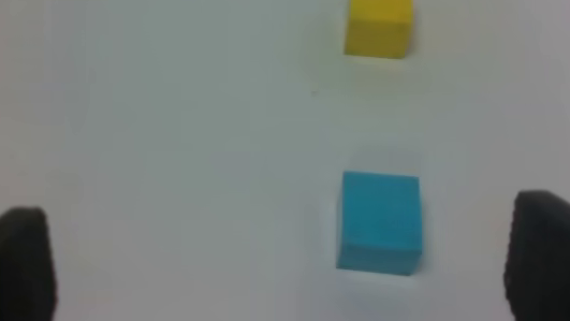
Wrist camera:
Question: Approach-axis distance from fingertips to the blue block located at x=380, y=210, please. Roughly is fine. Don't use digits.
Answer: seven inches

